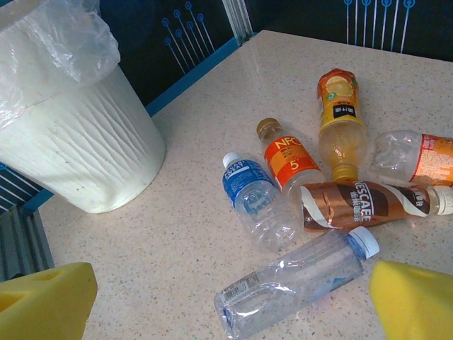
### Would pulling the orange juice bottle located at (x=340, y=113) toward the blue-labelled bottle located at (x=248, y=188) mean dragging it to the right in the image?
no

### What sign is the orange juice bottle located at (x=340, y=113)'s horizontal offset from centre if leftward counts as positive, negative or positive?
negative

